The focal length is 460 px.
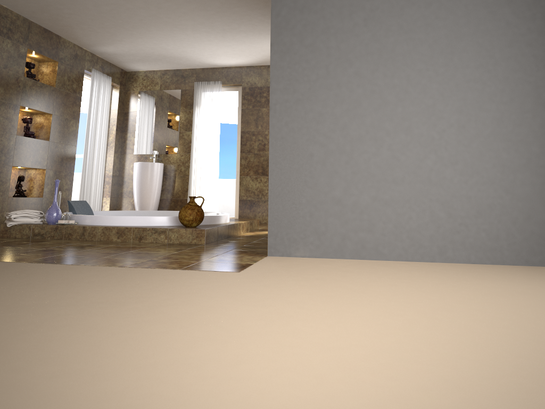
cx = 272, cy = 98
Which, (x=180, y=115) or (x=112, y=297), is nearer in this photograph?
(x=112, y=297)

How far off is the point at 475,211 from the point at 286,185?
1.24m

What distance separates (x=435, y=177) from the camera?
3.03 m

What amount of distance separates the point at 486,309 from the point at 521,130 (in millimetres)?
1645

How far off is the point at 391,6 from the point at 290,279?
2.04 meters

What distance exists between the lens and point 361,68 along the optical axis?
3.28 metres

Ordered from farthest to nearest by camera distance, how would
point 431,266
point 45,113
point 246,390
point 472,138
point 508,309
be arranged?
1. point 45,113
2. point 472,138
3. point 431,266
4. point 508,309
5. point 246,390

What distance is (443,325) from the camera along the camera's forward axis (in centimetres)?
147

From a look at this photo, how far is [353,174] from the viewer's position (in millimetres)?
3139

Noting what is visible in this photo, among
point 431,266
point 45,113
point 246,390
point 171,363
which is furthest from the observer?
point 45,113

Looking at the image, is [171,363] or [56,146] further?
[56,146]

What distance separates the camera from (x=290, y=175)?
3223 mm

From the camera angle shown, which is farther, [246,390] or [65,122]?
[65,122]

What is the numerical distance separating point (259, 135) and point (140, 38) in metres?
2.33

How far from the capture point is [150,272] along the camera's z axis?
2.42 metres

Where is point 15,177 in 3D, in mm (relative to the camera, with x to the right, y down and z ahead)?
(-3213, 981, 5755)

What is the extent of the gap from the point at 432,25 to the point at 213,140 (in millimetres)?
4786

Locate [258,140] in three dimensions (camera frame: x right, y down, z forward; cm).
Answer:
(-22, 66, 726)

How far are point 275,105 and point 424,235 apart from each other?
4.34ft

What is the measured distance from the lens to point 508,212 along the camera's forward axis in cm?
290

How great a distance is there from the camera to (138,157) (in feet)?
24.9

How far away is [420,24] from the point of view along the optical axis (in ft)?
10.7

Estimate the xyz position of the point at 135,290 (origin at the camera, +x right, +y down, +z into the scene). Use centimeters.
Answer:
(-58, 81, 195)
